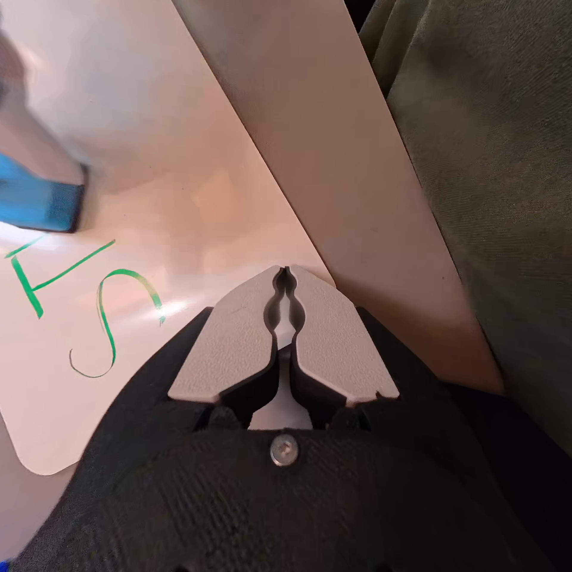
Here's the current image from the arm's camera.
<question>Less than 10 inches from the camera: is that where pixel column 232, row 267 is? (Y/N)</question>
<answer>Y.</answer>
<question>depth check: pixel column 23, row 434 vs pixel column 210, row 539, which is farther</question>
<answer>Pixel column 23, row 434.</answer>
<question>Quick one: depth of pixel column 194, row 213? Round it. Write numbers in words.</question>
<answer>Six inches.</answer>
